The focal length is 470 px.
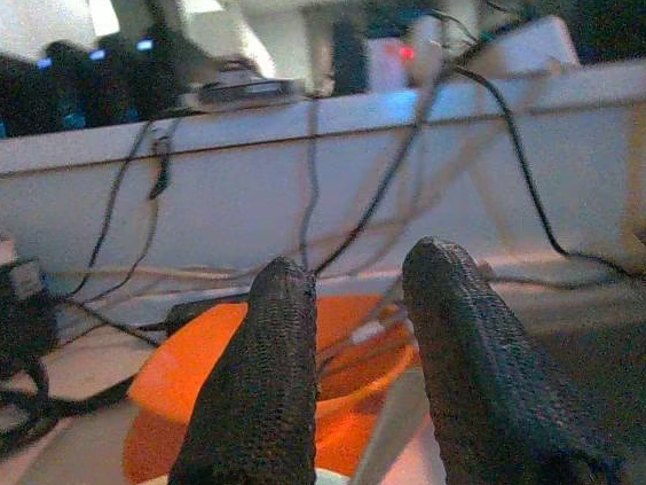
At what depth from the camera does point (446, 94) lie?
0.48 m

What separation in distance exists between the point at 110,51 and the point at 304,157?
0.890 feet

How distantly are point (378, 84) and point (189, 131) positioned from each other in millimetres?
225

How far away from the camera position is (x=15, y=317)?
0.48m

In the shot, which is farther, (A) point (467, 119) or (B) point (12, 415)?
(A) point (467, 119)

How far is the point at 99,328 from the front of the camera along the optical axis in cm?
53.5

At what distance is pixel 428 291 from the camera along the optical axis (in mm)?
88

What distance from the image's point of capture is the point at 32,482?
31.3 centimetres

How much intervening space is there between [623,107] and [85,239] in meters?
0.62

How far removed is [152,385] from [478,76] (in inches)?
16.39

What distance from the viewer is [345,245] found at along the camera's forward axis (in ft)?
1.64

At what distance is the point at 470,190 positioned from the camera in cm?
50.7

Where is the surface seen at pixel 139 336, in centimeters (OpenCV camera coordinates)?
(-20.6, 10.6, 51.2)

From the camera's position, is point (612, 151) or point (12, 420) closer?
point (12, 420)

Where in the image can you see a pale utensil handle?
[378,445]

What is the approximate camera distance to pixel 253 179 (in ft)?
1.68

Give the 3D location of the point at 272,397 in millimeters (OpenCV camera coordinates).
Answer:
(-7, 21, 63)

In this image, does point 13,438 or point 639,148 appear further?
point 639,148
